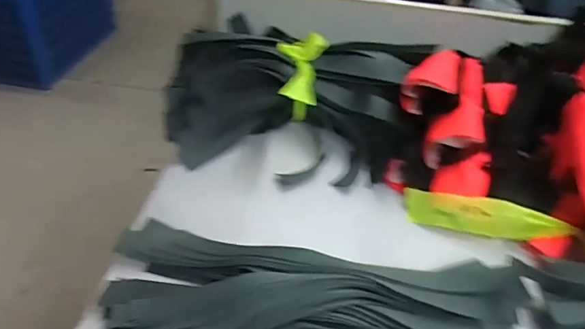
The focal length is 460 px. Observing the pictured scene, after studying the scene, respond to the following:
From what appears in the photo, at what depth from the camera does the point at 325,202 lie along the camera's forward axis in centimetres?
70.7

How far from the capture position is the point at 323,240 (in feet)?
2.245

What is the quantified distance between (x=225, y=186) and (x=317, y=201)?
14.7 centimetres

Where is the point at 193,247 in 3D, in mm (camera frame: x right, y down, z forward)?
(-126, 105, 588)

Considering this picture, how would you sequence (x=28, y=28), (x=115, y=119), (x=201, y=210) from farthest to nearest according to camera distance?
(x=115, y=119) → (x=28, y=28) → (x=201, y=210)

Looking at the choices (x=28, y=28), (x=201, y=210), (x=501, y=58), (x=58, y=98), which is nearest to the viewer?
(x=201, y=210)

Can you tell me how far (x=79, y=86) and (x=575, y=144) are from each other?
2160mm

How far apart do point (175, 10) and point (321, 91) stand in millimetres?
2212

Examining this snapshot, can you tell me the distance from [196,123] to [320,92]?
21.0 cm

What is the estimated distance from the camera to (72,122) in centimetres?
207.3

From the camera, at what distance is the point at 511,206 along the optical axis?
62.7 centimetres

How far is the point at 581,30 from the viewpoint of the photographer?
2.644 feet

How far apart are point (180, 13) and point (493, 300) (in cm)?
257.9

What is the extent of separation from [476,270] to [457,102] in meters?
0.247

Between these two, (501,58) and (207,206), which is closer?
(207,206)

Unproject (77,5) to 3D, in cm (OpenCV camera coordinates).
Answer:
(-101.5, -75.2, 217.1)

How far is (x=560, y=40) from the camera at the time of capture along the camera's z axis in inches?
32.30

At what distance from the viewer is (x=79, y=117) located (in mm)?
2136

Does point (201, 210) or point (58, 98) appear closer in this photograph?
point (201, 210)

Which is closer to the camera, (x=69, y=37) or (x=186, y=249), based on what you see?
(x=186, y=249)

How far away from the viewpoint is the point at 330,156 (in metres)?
0.773

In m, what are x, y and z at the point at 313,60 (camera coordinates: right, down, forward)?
(0.037, -0.179, 0.791)

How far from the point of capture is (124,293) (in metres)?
0.535
